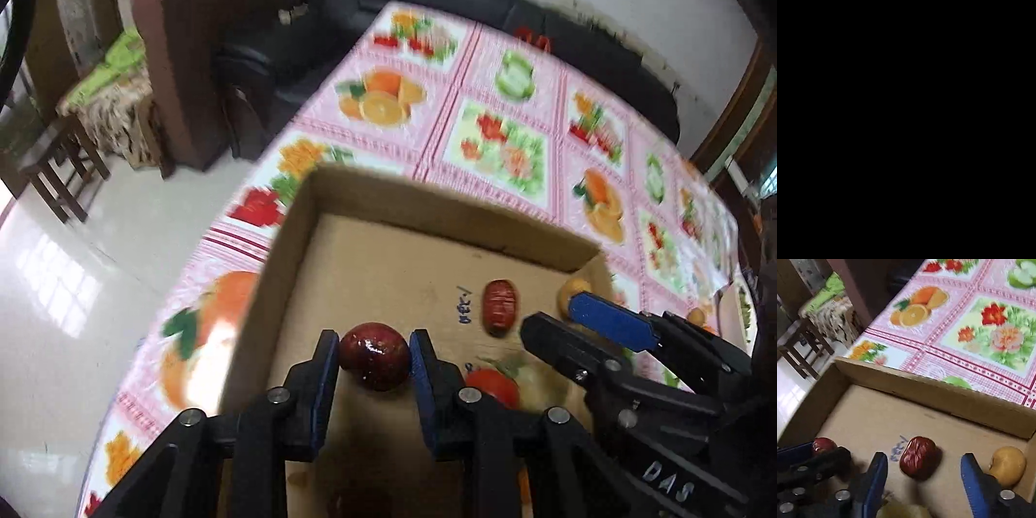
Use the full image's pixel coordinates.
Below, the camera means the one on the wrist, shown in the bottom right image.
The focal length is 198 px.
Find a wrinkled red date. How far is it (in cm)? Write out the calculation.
Position in the image: (919, 458)
Edge pixels: (910, 477), (931, 440)
Size in the image = sqrt((931 - 910)**2 + (477 - 440)**2) = 43 px
Real size ~ 3.1 cm
Distance = focal length * real size / size in the image = 198 * 3.1 / 43 = 14.3 cm
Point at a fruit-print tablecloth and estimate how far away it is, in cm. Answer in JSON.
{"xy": [1013, 330], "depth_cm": 18.6}
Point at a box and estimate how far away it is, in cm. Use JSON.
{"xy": [939, 395], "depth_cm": 14.4}
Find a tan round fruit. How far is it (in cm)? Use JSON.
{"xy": [1008, 466], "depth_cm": 10.9}
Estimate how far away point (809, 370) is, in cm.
151.9
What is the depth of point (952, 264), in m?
0.250
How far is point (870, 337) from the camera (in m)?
0.258
